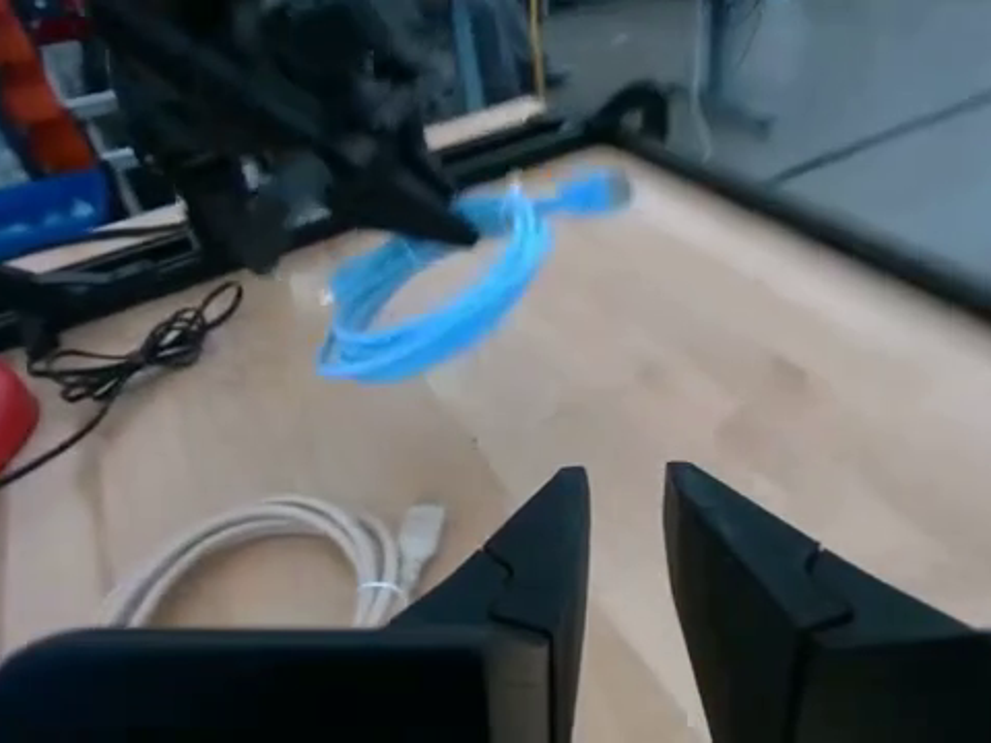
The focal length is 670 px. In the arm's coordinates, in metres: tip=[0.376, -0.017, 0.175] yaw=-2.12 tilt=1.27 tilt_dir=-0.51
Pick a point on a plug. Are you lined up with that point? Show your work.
Plug: pixel (424, 519)
Going straight down, the gripper lands: below the picture
Gap right in the picture ≈ -0.101 m
Gap up in the picture ≈ 0.141 m
Picture right, in the arm's axes = (cos(yaw), sin(yaw)) = (cos(-2.12), sin(-2.12)) = (-0.522, -0.853)
Picture up, in the arm's axes = (-sin(yaw), cos(yaw)) = (0.853, -0.522)
Move = gap right × picture right + gap up × picture up = -0.101 × (-0.522, -0.853) + 0.141 × (0.853, -0.522) = (0.173, 0.013) m
New position = tip + move = (0.376, -0.017) + (0.173, 0.013) = (0.549, -0.004) m
Distance to move = √(0.173² + 0.013²) = 0.173 m
Lined up (within 0.02 m)? 0.173 ≥ 0.02, so no
